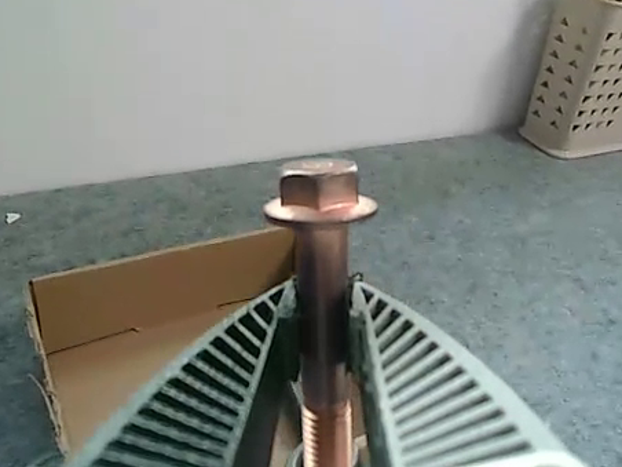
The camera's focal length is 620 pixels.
the surface at <424, 369> z distance from camera: 0.097 meters
camera range to the surface at <558, 453>: 0.079 meters
measured depth of the surface at <33, 400>: 0.324 meters
